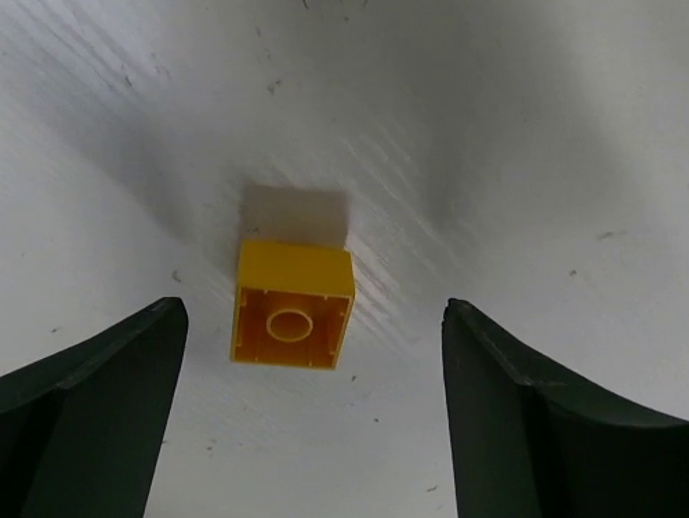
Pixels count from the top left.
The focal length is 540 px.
The point at <330, 294> is at a depth of 14.2cm.
Between the point at <91, 477> and the yellow brick located at <292, 304>, the one closer to the camera is the point at <91, 477>.
The point at <576, 49> sits 12.9cm from the camera.
The point at <630, 189> has a depth from the camera of 15.6cm.
Along the camera's viewing axis, the point at <191, 478> is 23.8cm out.
The depth of the point at <0, 292> is 16.4cm.
